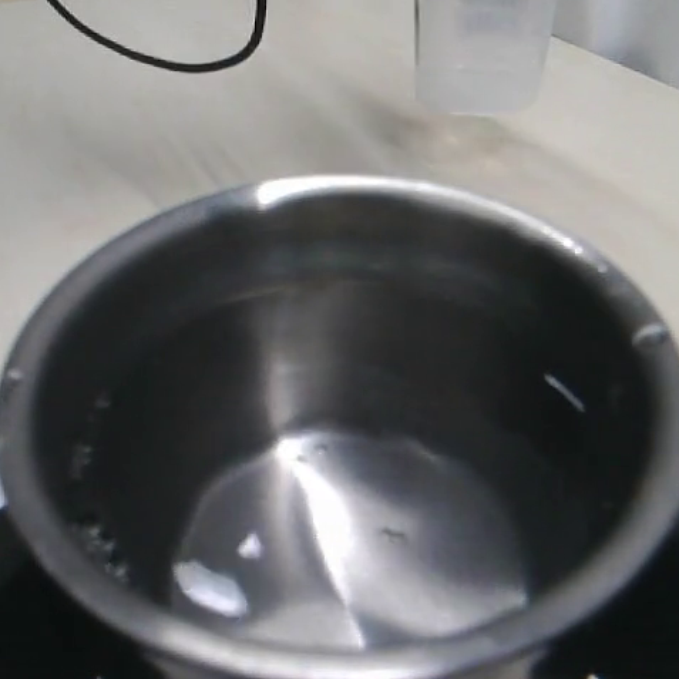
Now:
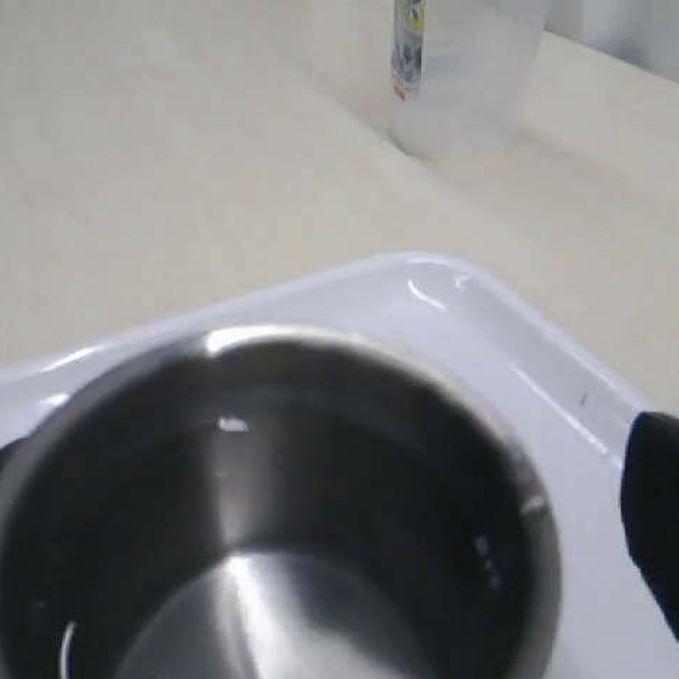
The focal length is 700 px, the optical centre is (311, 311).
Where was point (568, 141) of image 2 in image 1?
[577, 158]
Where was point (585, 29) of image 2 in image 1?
[594, 35]
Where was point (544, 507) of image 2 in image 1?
moved
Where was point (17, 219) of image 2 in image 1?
[54, 250]
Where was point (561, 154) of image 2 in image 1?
[570, 172]
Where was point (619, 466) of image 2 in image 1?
hidden
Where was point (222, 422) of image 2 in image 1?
moved
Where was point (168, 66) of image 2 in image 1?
[187, 82]
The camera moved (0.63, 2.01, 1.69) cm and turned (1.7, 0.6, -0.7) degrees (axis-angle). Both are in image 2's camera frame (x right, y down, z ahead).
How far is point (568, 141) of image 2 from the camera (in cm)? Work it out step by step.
Same point in image 1: (577, 158)
Lens distortion: small
Corrected for the turn = (577, 158) rotated by (-1.7, -0.6, 0.7) degrees = (569, 183)
Parallax in y = 183 - 141 = 42 px
Pixels from centre = 183 - 311 = -128 px
Depth = (focal length · move down - pixels from centre · move ahead) / parallax = (700 · 2.01 - (-128) · 1.69) / 42 = (1407 - (-216.32)) / 42 = 1623.32 / 42 = 38.7 cm
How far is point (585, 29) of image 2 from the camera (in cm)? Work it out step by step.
Same point in image 1: (594, 35)
Lens distortion: small
Corrected for the turn = (594, 35) rotated by (-1.7, -0.6, 0.7) degrees = (586, 63)
Parallax in y = 63 - 29 = 34 px
Pixels from centre = 63 - 311 = -248 px
Depth = (focal length · move down - pixels from centre · move ahead) / parallax = (700 · 2.01 - (-248) · 1.69) / 34 = (1407 - (-419.12)) / 34 = 1826.12 / 34 = 53.7 cm
